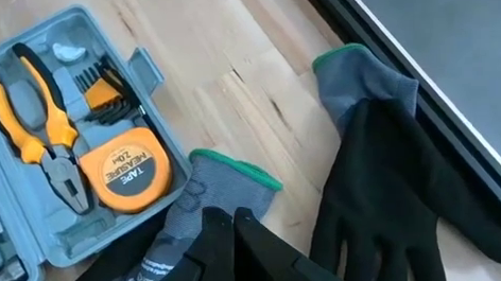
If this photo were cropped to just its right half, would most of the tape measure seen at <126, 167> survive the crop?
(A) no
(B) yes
A

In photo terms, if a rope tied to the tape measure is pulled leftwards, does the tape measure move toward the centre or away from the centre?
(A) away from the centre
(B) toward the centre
A

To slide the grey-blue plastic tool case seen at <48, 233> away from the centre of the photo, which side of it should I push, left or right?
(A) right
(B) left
A

